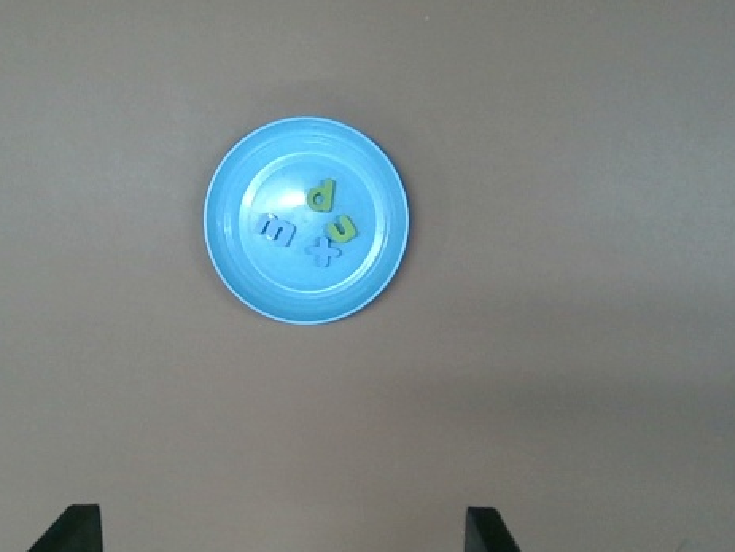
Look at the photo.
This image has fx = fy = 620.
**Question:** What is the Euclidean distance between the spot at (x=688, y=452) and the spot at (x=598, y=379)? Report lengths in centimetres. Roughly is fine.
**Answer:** 12 centimetres.

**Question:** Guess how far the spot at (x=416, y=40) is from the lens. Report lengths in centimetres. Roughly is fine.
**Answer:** 61 centimetres.

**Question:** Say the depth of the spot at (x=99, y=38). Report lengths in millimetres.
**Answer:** 601 millimetres.

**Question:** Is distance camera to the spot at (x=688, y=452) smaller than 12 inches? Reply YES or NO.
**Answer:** NO.

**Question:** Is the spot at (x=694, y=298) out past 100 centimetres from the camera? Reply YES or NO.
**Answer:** NO.

